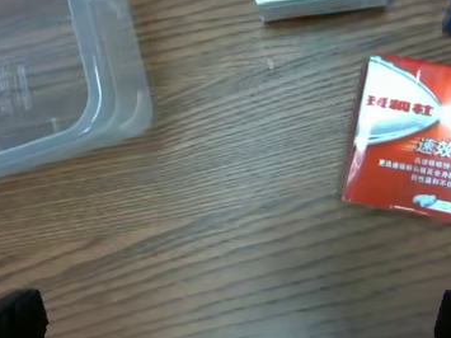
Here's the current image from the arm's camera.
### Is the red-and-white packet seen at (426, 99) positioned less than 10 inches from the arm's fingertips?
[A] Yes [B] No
[A] Yes

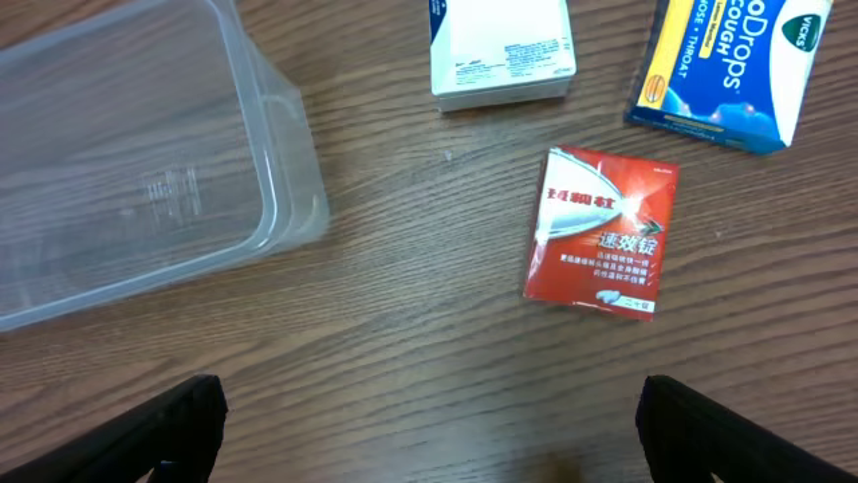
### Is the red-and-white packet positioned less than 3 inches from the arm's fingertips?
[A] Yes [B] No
[B] No

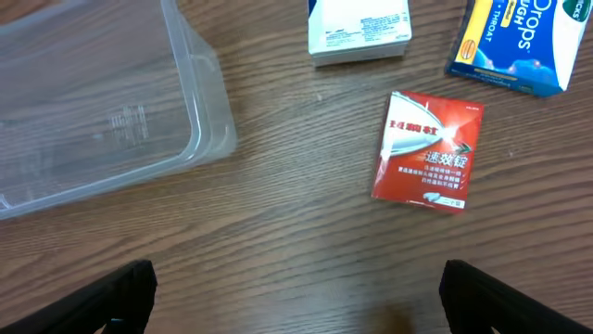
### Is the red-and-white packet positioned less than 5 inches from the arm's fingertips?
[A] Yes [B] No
[B] No

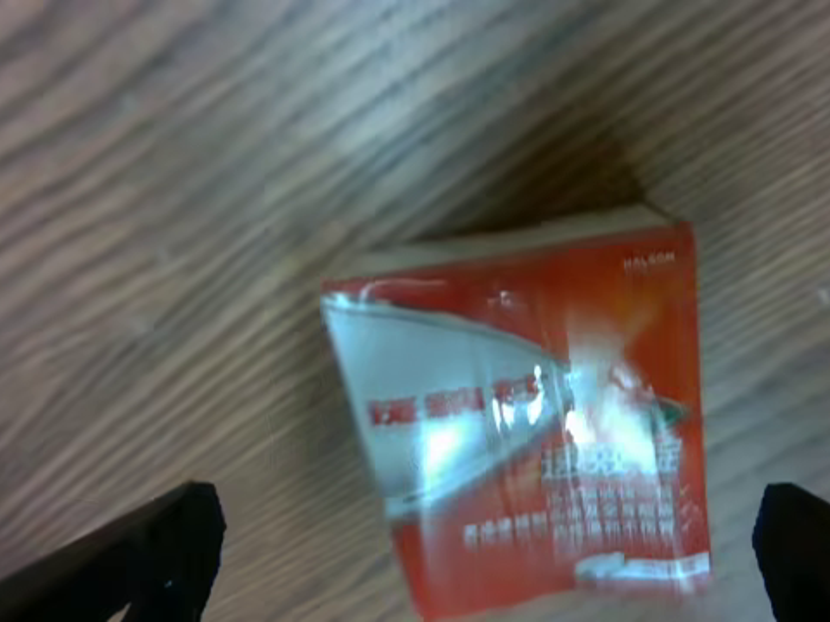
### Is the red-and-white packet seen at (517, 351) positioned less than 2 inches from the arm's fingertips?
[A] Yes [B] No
[A] Yes

